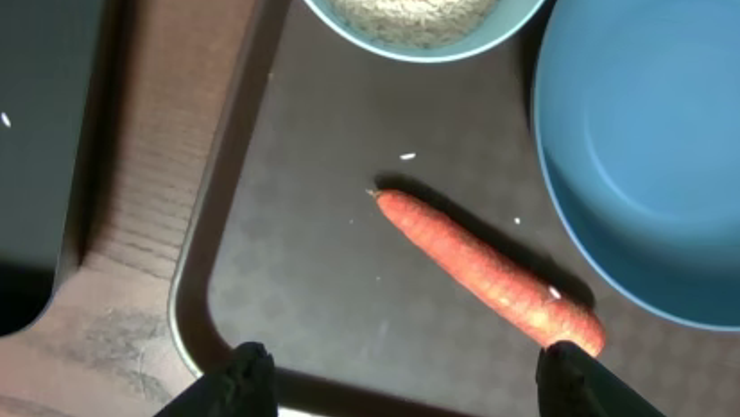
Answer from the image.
Input: 0.6m — is the spot at pixel 92,185 closer than that to the camera? Reply YES or NO.
Output: YES.
Input: Any idea how far the spot at pixel 36,117 is from the spot at pixel 187,328, in m? No need to be exact.
Output: That's roughly 0.12m.
Input: Where along the depth axis is the spot at pixel 694,287, counting from the camera, in m? No need to be exact.
Output: The camera is 0.27m from the spot at pixel 694,287.
Input: Would you say the spot at pixel 477,226 sits under 0.14m away from the camera? Reply YES or NO.
Output: NO.
